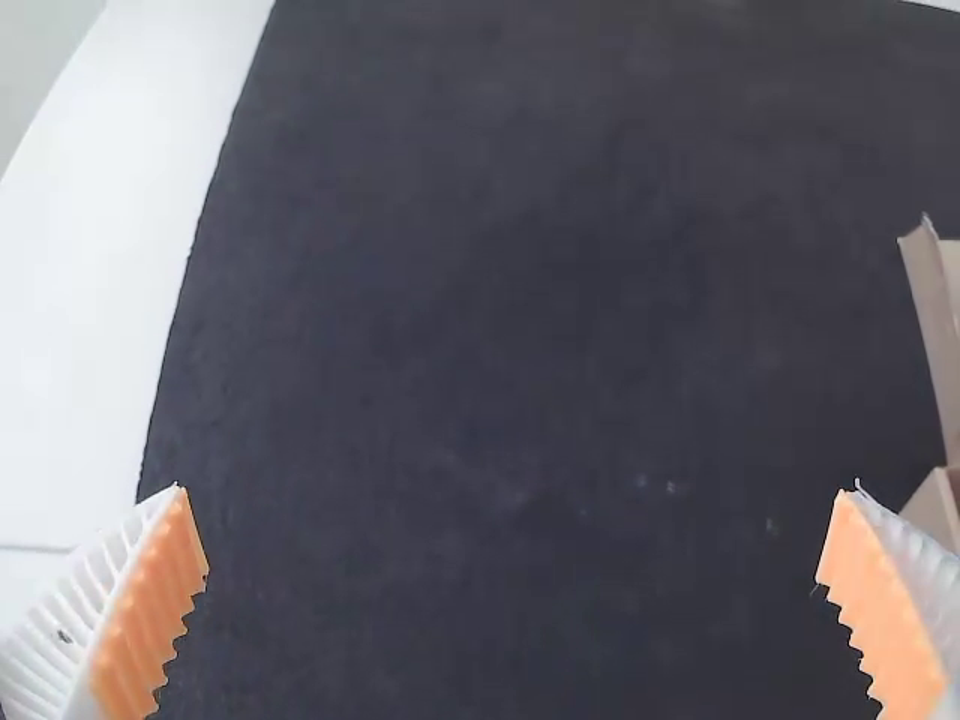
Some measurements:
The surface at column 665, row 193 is 0 centimeters above the table.
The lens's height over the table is 39 centimeters.
